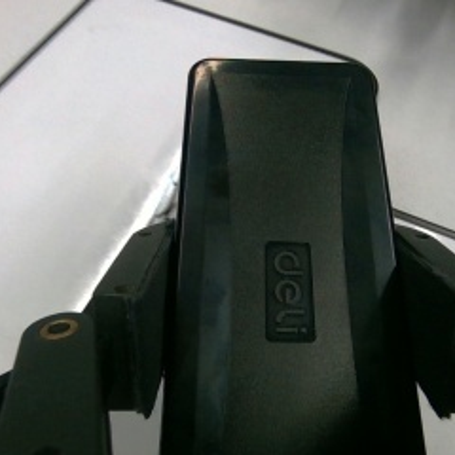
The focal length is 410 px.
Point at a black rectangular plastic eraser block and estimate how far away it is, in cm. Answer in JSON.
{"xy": [289, 374], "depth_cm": 7.0}
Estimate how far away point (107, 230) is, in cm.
15.4
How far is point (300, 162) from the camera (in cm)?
8.5
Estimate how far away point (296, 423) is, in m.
0.07
